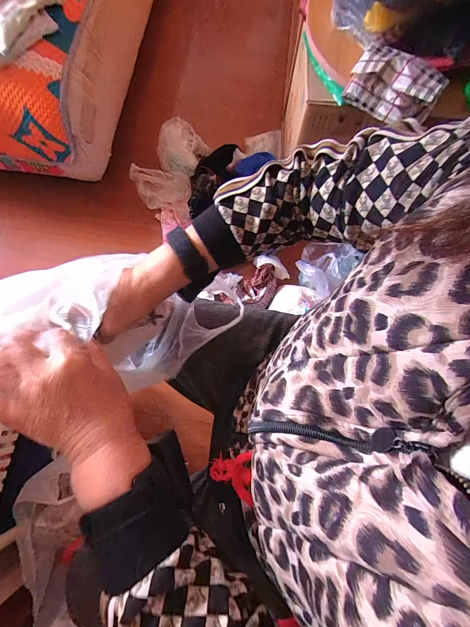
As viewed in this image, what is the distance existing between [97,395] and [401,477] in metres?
0.223

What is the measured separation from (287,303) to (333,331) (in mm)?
615

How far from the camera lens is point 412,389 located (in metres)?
0.161

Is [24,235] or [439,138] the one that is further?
[24,235]

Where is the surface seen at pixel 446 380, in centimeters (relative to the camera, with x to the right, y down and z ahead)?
(10.4, 3.3, 14.6)

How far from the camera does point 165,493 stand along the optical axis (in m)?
0.263

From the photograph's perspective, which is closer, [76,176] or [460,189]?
[460,189]

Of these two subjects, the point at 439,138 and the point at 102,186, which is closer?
the point at 439,138

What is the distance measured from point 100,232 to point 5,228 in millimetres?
318

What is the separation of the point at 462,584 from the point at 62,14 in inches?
45.22

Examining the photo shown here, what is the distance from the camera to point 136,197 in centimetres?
102.7

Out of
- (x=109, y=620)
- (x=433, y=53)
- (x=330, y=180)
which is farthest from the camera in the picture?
(x=433, y=53)

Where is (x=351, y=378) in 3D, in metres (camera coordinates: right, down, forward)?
(0.075, 0.042, 0.193)

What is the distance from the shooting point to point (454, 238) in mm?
162

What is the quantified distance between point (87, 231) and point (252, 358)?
2.825ft

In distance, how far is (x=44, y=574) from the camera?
0.530 meters

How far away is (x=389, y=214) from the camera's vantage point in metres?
0.243

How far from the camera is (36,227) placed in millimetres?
1027

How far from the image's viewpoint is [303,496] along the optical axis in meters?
0.189

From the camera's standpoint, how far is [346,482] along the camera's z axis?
0.171 m

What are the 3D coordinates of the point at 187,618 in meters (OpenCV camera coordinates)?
(-0.032, 0.203, 0.199)

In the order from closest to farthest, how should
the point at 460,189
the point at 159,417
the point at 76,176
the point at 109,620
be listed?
the point at 460,189
the point at 109,620
the point at 159,417
the point at 76,176

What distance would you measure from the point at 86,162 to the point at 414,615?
1.056 meters
